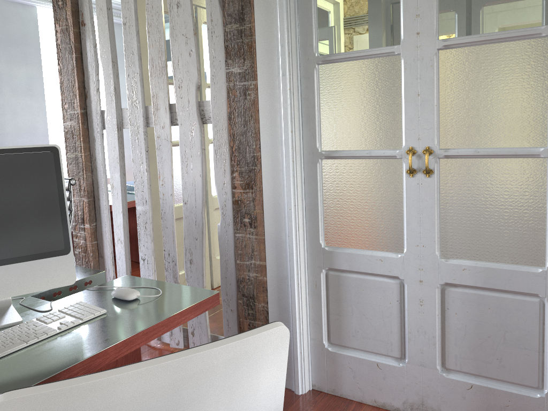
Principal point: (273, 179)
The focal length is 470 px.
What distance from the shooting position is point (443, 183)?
184 centimetres

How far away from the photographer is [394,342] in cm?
202

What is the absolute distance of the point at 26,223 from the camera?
1339 mm

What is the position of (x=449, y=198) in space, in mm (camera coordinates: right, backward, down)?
(680, -1838, 75)

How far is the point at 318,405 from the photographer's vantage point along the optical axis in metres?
2.12

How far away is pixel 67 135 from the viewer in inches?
116

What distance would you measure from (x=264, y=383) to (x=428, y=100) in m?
1.37

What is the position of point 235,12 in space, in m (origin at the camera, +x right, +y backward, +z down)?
(-0.18, -2.19, -0.77)

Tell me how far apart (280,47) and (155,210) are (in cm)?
152

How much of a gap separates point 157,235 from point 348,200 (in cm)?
154

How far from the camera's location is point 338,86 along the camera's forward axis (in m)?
2.03

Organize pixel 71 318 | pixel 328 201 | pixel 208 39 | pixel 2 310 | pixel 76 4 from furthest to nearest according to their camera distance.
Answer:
1. pixel 76 4
2. pixel 208 39
3. pixel 328 201
4. pixel 2 310
5. pixel 71 318

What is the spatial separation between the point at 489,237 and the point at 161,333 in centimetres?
123

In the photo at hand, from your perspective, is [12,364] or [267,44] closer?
[12,364]

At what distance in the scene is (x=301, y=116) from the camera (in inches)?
83.3

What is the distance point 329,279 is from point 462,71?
1.04m

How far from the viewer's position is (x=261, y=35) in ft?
6.98

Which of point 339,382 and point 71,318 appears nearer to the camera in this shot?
point 71,318

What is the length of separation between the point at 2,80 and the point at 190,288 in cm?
477

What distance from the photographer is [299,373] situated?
7.22 ft

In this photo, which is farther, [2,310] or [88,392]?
[2,310]

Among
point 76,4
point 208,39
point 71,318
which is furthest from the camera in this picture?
point 76,4

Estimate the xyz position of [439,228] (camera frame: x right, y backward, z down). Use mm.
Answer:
(653, -1869, 196)
